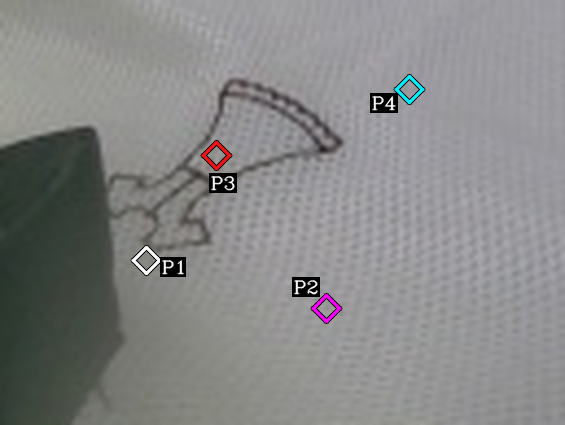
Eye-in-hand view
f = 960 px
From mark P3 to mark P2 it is 8 centimetres.
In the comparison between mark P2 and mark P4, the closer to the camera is mark P2.
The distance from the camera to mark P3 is 33 centimetres.
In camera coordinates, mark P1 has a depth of 30 centimetres.
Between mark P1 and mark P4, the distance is 10 centimetres.
